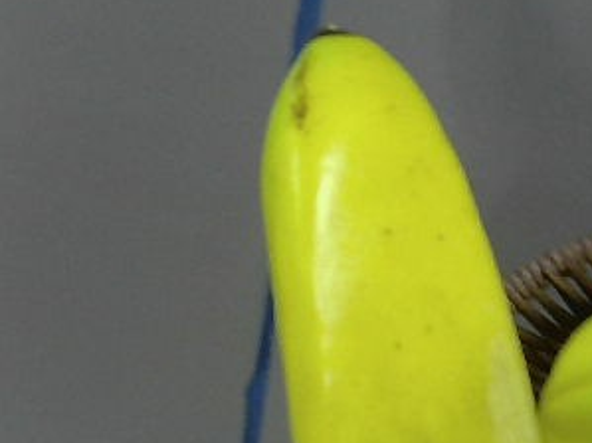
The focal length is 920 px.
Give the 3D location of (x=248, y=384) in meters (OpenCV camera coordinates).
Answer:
(-0.018, 0.062, 0.346)

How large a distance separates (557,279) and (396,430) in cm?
13.9

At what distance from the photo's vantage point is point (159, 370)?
14.35 inches

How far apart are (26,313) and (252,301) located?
109 mm

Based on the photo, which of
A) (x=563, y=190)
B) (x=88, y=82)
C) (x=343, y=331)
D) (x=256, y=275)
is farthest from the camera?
(x=88, y=82)

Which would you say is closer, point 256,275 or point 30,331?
point 256,275

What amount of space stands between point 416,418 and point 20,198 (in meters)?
0.304

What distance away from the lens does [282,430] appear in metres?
0.339

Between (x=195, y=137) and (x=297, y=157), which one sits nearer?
(x=297, y=157)

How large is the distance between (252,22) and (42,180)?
11.5 cm

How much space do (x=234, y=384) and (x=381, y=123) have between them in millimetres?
217

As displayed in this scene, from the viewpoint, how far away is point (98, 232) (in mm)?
380

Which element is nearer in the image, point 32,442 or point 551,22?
point 551,22

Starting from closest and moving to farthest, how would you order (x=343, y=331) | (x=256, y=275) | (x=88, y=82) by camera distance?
(x=343, y=331) → (x=256, y=275) → (x=88, y=82)

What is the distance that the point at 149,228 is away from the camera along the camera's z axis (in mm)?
369

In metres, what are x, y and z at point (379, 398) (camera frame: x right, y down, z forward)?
(0.012, 0.025, 0.130)

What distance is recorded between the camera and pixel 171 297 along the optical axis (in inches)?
14.31

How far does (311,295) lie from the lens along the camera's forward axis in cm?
14.0

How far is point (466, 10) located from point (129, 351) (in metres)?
0.186

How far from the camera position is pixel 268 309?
1.127 feet

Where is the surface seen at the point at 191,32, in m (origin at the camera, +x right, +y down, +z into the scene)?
(-0.040, -0.074, 0.364)

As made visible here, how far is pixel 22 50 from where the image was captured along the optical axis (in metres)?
0.401

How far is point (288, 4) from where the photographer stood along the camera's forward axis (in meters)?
0.345
